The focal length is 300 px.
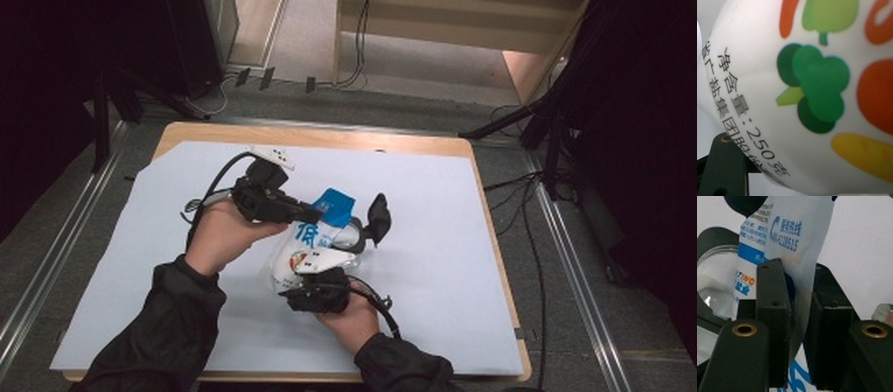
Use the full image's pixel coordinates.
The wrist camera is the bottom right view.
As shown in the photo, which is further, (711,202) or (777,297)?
(711,202)

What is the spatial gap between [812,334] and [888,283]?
0.317m

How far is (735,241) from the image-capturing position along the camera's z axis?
0.698 ft

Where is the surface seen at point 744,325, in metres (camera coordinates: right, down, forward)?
(-0.013, 0.008, 0.075)

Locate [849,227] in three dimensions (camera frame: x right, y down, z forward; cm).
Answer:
(7.2, -8.8, 39.8)

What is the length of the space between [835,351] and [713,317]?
0.115 meters

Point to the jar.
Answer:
(705, 296)

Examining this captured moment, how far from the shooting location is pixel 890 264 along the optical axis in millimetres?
401

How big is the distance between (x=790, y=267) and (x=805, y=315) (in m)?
0.021

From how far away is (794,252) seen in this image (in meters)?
0.101

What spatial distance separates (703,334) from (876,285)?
0.221 metres

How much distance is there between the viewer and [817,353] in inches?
3.34

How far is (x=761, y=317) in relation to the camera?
8.1 centimetres

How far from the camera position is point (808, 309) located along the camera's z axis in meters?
0.090

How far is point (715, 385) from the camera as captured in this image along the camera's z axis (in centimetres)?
5.6

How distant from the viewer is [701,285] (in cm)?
27.4

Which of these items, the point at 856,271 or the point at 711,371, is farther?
the point at 856,271
